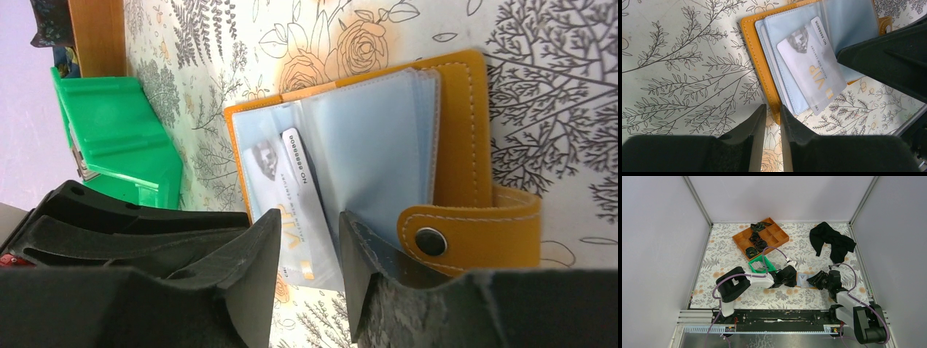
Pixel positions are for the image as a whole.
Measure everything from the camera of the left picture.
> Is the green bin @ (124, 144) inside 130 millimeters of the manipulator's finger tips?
No
